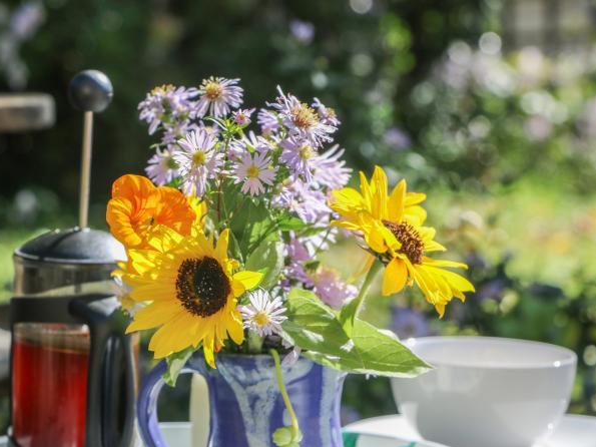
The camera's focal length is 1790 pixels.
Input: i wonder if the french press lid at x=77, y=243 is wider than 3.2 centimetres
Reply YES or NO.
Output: YES
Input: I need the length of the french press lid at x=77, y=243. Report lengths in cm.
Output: 16
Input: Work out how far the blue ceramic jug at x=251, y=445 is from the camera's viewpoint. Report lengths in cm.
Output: 116
